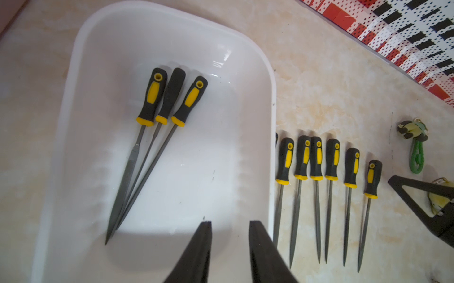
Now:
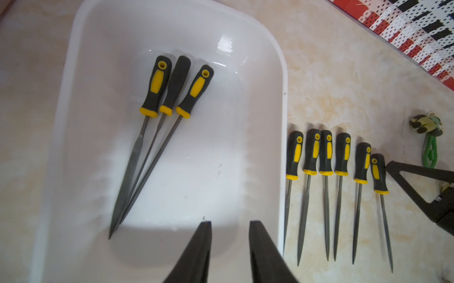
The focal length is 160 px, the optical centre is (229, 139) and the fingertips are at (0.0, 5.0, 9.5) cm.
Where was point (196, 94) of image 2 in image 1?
[190, 104]
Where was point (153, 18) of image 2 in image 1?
[149, 34]
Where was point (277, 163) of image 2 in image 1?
[266, 170]
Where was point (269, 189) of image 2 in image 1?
[259, 195]
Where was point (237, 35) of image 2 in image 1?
[228, 49]
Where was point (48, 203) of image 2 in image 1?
[48, 211]
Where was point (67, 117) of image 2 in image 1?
[67, 128]
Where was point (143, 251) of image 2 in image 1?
[139, 255]
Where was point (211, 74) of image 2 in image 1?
[205, 84]
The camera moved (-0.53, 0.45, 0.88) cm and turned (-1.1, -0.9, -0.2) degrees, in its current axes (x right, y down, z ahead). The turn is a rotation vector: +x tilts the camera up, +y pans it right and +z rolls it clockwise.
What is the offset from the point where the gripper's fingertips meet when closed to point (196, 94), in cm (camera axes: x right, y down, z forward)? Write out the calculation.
In image 1: (190, 104)
Lens distortion: small
Without the rotation = (190, 104) rotated by (1.1, 0.9, 0.2) degrees = (193, 101)
Shift in y = 101 - 94 = 7 px, too small to triangulate
Depth ≈ 17.3 cm
Right of the camera ≈ -3.6 cm
Down from the camera ≈ -4.6 cm
From the fingertips = (right, down, depth) - fingertips = (-3.6, -4.6, 17.3) - (0.0, 5.0, 9.5) = (-3.6, -9.6, 7.8) cm
Between the fingers? no
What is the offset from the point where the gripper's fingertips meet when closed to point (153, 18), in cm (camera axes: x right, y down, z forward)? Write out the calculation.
In image 1: (149, 34)
Lens distortion: small
Without the rotation = (149, 34) rotated by (1.1, 0.9, 0.2) degrees = (151, 30)
Shift in y = 30 - 18 = 12 px
Pixels from centre = 30 - 139 = -109 px
Depth = (focal length × move down - pixels from centre × move ahead) / shift = (160 × 0.45 - (-109) × 0.88) / 12 = (72 - (-95.92)) / 12 = 167.92 / 12 = 14.0 cm
Right of the camera ≈ -6.7 cm
Down from the camera ≈ -10.1 cm
From the fingertips = (right, down, depth) - fingertips = (-6.7, -10.1, 14.0) - (0.0, 5.0, 9.5) = (-6.7, -15.1, 4.5) cm
Between the fingers? no
